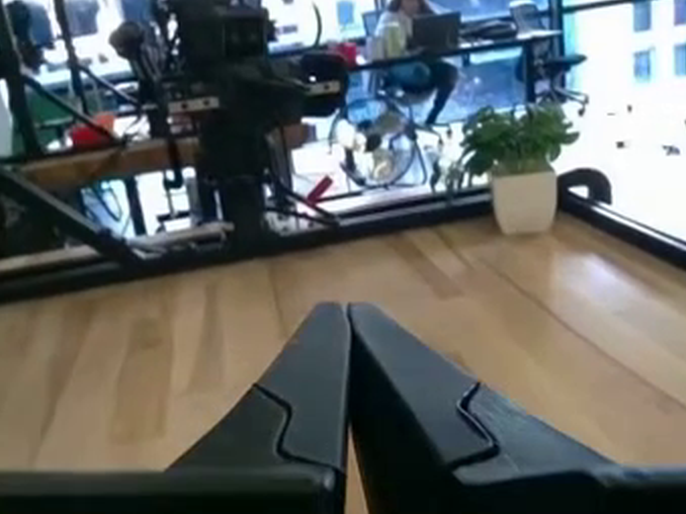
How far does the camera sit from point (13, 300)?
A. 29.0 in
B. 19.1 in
A
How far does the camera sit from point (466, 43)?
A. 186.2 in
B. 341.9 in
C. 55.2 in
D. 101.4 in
A
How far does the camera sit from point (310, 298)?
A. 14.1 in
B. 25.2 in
B
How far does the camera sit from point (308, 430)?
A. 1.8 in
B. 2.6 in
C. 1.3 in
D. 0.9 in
B
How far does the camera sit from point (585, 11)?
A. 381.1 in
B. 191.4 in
B
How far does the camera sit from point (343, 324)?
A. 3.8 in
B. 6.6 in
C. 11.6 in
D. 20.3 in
A
